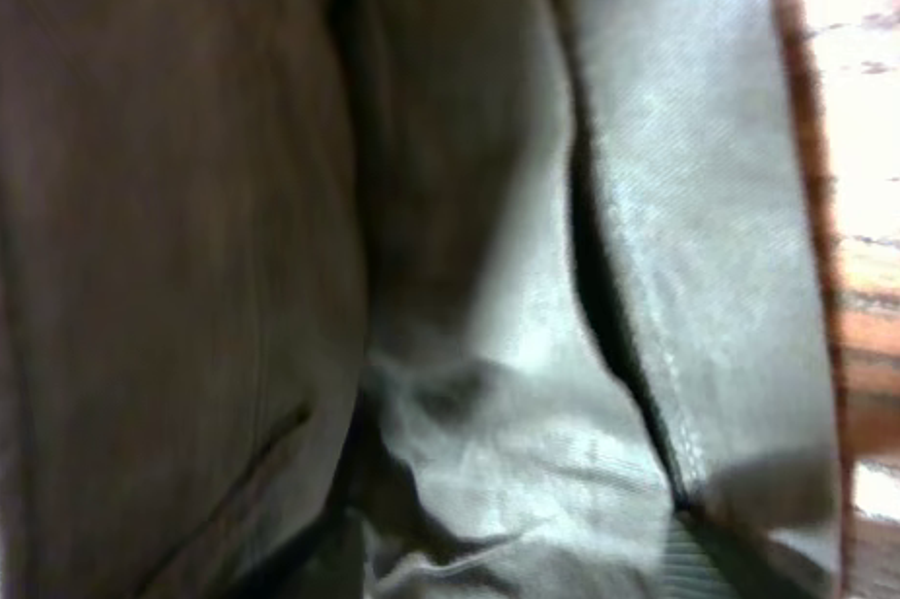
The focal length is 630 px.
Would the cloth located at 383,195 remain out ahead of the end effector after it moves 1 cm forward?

Yes

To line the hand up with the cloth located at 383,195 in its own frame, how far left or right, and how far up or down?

2.2 cm left, then 4.4 cm up.

